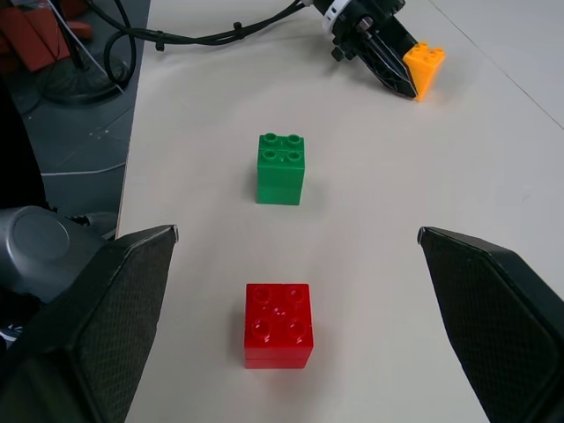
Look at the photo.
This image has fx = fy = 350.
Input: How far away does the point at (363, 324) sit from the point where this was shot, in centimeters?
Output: Close to 19.2 centimetres.
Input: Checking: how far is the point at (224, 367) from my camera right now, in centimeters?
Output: Roughly 17.7 centimetres from the viewpoint.
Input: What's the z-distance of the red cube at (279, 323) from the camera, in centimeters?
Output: 15.3 centimetres.
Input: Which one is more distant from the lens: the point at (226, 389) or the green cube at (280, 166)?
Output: I think the green cube at (280, 166).
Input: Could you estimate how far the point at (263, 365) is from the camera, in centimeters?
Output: I'd estimate 17.0 centimetres.
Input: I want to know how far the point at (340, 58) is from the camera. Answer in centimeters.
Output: Roughly 33.6 centimetres.
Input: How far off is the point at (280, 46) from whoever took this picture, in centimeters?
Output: It's roughly 38.5 centimetres from the lens.
